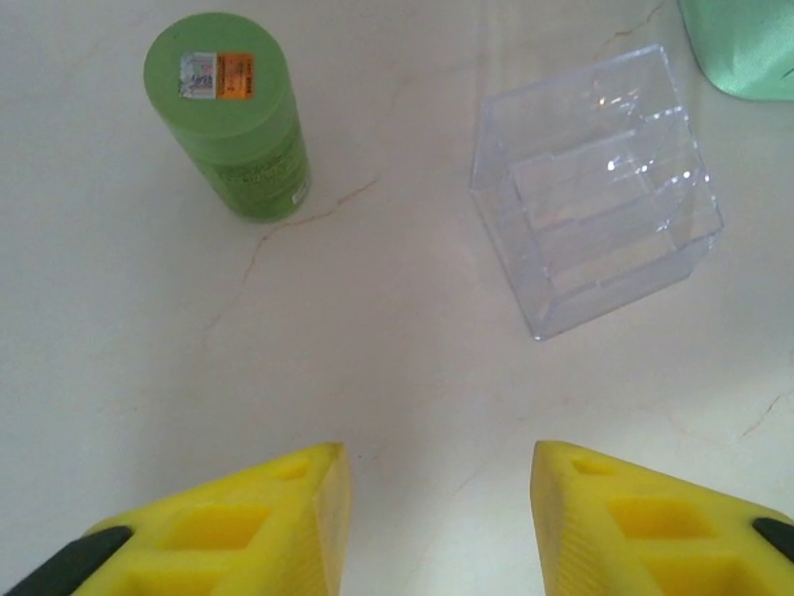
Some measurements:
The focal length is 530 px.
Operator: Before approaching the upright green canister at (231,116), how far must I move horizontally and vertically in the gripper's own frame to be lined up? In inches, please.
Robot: 2.9 to the left / 1.6 up
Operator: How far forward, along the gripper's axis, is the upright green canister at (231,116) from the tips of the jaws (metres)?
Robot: 0.120
